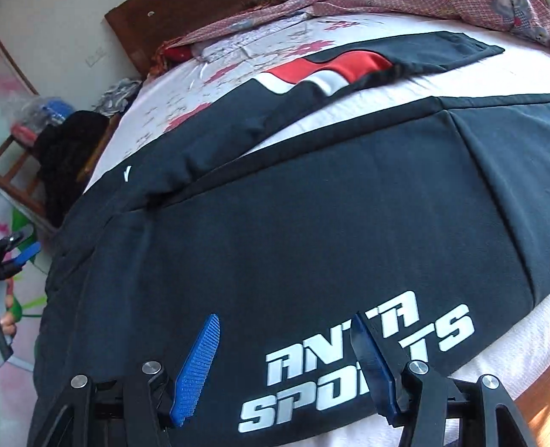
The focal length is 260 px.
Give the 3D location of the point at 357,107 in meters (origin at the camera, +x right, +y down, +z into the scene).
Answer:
(0.092, -0.135, 0.270)

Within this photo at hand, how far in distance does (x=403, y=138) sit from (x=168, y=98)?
69.5 cm

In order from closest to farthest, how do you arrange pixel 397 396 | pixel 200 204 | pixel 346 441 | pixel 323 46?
pixel 397 396 < pixel 346 441 < pixel 200 204 < pixel 323 46

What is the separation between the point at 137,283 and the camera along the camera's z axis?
0.224 m

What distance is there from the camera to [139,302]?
0.211m

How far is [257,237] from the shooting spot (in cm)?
20.2

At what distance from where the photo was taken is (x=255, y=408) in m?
0.127

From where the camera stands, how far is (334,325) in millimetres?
143

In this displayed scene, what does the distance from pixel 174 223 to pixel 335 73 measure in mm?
252

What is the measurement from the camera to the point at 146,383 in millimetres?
61

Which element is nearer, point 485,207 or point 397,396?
point 397,396

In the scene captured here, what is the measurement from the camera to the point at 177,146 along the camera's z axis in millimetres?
292

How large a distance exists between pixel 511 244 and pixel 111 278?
0.329 metres

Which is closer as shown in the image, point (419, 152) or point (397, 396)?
point (397, 396)

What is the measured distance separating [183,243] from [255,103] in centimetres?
20.8

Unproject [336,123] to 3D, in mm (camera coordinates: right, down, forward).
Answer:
(60, -102, 247)

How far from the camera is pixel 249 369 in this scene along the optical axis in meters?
0.144

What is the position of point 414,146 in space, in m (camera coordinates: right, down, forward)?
(0.116, -0.068, 0.193)

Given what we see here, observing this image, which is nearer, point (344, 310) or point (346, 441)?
point (346, 441)

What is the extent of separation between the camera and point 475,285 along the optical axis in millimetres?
120

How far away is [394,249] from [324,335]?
7.0 cm

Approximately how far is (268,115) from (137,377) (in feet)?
0.946

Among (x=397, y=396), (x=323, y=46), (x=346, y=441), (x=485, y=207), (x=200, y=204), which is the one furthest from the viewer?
(x=323, y=46)
